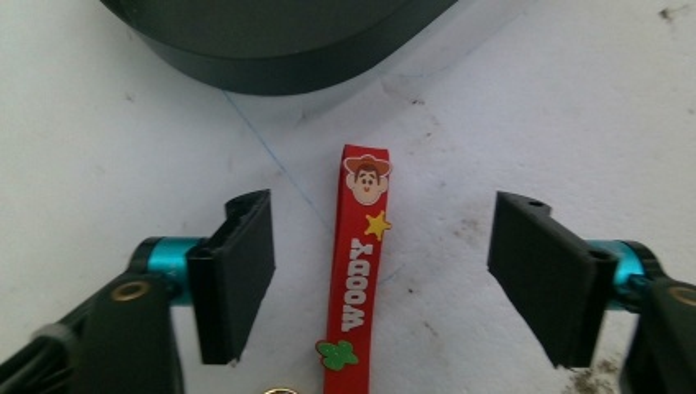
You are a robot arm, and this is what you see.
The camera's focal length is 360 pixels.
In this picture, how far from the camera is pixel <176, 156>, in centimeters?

14.7 cm.

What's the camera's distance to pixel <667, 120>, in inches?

Roughly 5.7 in.

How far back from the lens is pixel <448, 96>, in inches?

Approximately 5.9 in.

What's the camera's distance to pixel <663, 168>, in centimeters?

It's about 14.3 cm away.

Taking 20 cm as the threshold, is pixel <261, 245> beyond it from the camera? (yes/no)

no

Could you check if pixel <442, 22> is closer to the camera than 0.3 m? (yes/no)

yes

